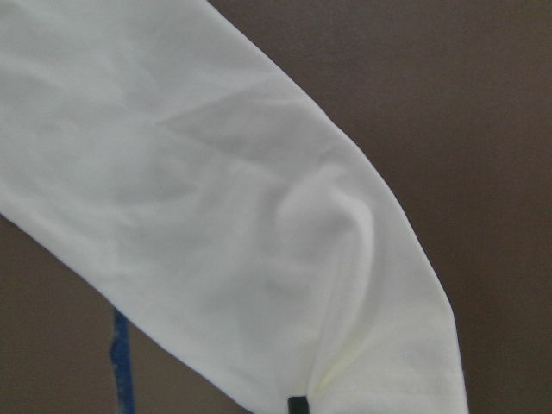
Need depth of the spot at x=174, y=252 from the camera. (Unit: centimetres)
18 centimetres
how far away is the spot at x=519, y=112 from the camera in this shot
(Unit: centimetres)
17 centimetres
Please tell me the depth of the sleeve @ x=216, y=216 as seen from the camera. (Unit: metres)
0.18 metres
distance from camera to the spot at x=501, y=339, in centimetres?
17 centimetres
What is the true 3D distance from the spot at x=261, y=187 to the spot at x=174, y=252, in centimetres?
5 centimetres
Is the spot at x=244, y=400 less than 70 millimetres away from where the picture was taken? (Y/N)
N
